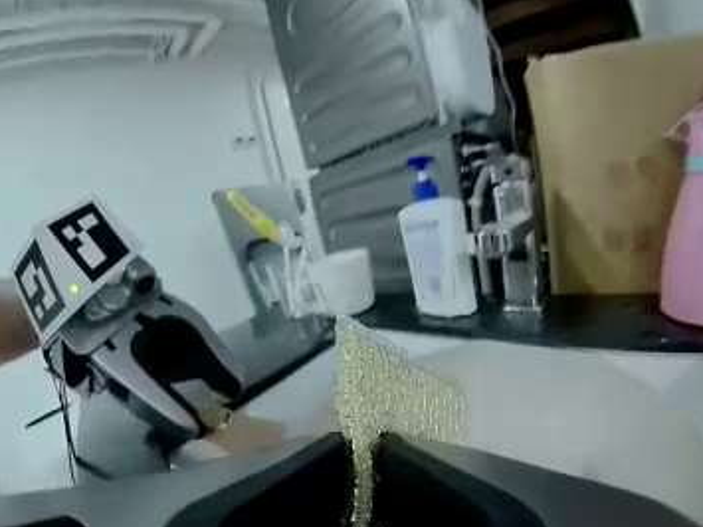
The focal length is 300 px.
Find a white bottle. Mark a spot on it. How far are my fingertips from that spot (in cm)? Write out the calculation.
Where the fingertips would meet: pixel (353, 422), depth ≈ 10.7 cm
White bottle: pixel (436, 232), depth ≈ 34.6 cm
Forward = object depth - fingertip depth = 34.6 - 10.7 = 23.9 cm
Right of the fingertips ≈ 8.3 cm
Down from the fingertips ≈ -11.1 cm
Total distance = √(forward² + right² + down²) = √(23.9² + 8.3² + (-11.1)²) = 27.6 cm
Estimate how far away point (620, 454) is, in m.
0.150
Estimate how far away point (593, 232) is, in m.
0.306
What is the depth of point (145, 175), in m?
1.653
